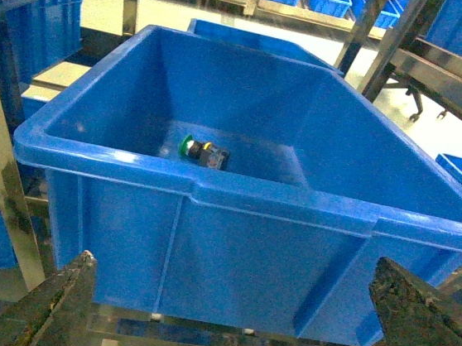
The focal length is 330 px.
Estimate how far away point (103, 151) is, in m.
0.21
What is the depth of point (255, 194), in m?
0.21
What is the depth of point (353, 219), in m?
0.21
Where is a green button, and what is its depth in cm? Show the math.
Location: (202, 151)
Edges: (182, 142), (225, 163)
Apparent span = √((225 - 182)² + (163 - 142)²) = 48 px
Physical span ≈ 7.9 cm
Distance from the camera = focal length · physical span / apparent span = 330 · 7.9 / 48 = 54.3 cm
